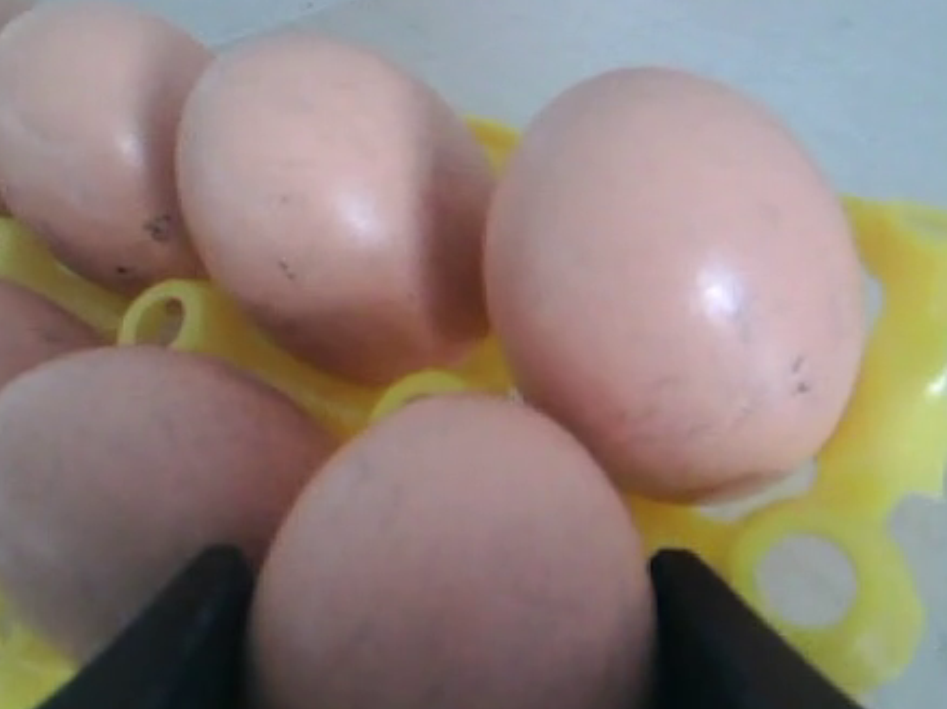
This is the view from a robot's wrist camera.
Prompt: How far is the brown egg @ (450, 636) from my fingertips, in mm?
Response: 32 mm

